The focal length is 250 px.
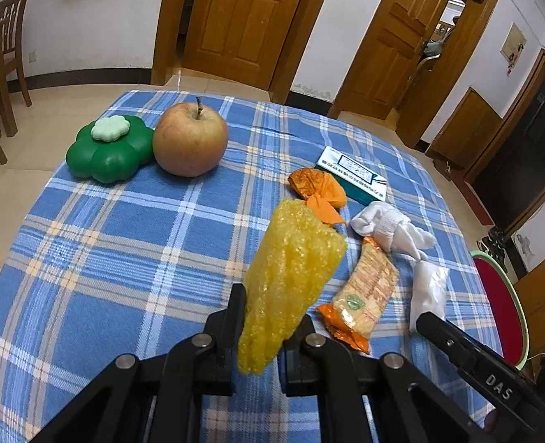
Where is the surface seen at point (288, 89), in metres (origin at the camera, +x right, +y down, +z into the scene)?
(0.126, -0.951, 1.652)

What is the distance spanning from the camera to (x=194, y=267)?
0.17 metres

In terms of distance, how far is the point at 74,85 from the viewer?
126.3cm

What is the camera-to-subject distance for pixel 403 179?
35.3cm

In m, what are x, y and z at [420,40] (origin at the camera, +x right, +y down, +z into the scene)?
(1.397, -1.680, 1.593)

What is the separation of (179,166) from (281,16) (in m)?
1.84

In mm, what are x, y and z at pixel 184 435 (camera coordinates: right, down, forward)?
(-19, 47, 38)

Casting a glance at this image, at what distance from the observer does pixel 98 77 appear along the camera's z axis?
1297mm

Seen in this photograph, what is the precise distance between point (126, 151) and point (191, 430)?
8.48 inches

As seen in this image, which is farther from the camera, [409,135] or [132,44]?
[409,135]

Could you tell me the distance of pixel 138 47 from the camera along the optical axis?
121.9 cm

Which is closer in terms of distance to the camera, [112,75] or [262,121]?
[262,121]

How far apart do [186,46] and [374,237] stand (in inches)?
85.19

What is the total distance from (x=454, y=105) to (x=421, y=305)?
8.121ft

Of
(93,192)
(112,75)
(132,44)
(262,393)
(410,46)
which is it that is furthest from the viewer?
(410,46)

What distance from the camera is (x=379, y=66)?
177.1 centimetres

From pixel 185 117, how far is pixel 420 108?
8.204ft

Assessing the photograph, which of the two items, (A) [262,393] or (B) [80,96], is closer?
(A) [262,393]

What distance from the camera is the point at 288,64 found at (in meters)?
1.51

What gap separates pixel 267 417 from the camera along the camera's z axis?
0.390 feet

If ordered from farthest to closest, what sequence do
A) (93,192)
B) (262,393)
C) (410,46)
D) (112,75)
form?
(410,46) > (112,75) > (93,192) > (262,393)

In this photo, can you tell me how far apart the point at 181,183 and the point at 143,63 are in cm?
172.9

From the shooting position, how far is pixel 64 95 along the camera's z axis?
1165 mm
